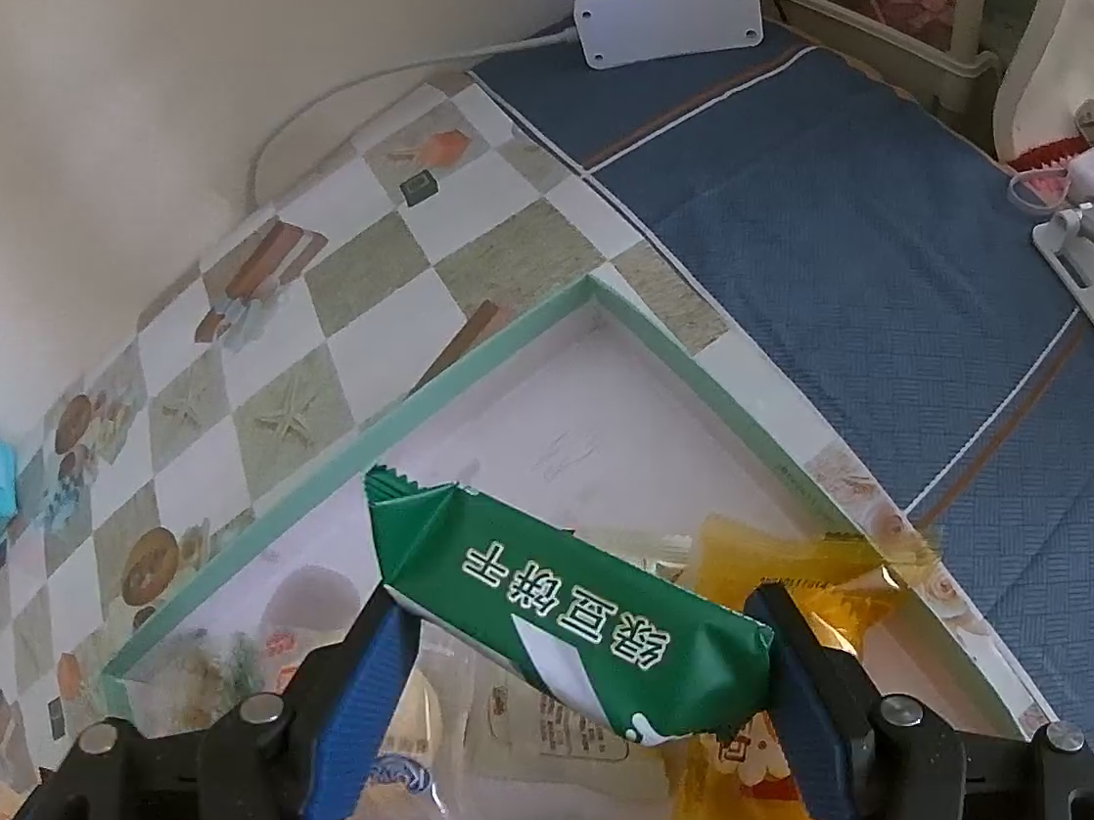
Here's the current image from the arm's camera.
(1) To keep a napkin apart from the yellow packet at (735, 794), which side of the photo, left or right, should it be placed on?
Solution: left
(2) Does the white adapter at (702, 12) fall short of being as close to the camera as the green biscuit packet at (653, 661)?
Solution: yes
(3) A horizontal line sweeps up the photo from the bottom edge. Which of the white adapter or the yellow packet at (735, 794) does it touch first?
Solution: the yellow packet
